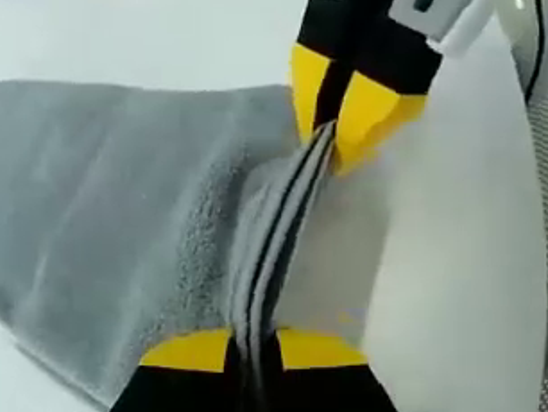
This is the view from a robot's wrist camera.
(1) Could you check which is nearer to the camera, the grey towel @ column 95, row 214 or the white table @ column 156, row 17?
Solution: I'd say the grey towel.
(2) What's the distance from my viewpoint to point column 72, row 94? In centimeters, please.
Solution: Estimated at 25.3 cm.
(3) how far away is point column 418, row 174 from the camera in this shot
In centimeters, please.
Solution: I'd say 19.8 cm.
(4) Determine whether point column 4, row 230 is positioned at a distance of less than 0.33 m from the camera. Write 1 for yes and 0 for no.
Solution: 1
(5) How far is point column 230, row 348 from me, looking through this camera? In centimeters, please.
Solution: About 10.5 cm.
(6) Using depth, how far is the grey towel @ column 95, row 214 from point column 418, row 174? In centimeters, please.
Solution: Close to 17.9 cm.
